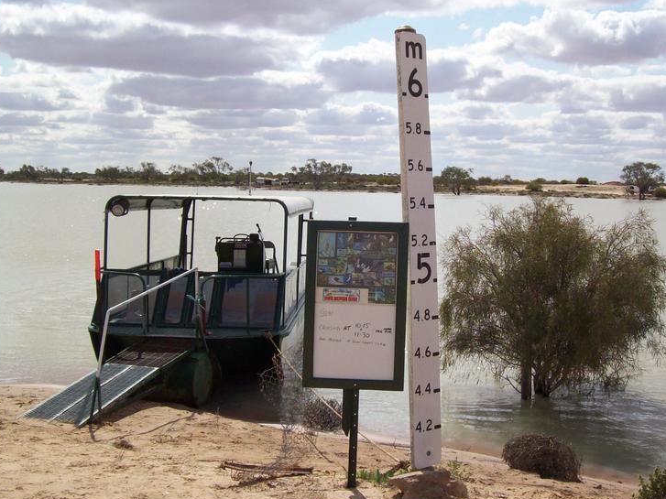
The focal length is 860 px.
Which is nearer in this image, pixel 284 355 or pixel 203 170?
pixel 284 355

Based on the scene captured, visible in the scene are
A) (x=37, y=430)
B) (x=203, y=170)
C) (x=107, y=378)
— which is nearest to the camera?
(x=37, y=430)

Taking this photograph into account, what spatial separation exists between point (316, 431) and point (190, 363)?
210 centimetres

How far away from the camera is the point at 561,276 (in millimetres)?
15385

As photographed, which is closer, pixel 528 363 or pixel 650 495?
pixel 650 495

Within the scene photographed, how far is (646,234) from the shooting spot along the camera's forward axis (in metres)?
15.9

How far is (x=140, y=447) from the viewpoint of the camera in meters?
8.53

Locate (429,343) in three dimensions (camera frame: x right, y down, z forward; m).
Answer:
(0.81, 0.79, 7.17)

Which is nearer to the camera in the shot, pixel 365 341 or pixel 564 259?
pixel 365 341

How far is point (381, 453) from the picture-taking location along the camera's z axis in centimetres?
1050

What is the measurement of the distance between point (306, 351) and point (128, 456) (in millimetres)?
2153

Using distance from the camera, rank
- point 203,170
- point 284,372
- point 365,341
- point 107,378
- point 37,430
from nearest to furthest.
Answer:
point 365,341, point 37,430, point 107,378, point 284,372, point 203,170

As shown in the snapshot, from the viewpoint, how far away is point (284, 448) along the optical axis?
8.11 meters

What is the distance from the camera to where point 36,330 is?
2289 centimetres

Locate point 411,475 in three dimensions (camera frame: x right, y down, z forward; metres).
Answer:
(0.62, 1.78, 6.73)

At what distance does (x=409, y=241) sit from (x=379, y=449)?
3.57 m

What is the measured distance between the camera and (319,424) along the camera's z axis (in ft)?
39.5

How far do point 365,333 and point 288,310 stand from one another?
7616mm

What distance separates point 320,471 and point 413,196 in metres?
2.71

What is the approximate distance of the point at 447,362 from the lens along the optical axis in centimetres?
1619

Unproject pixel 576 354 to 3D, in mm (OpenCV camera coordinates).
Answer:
(4316, 1869, 14978)

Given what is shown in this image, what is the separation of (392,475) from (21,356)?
1392 centimetres

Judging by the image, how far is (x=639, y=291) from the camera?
15119 millimetres
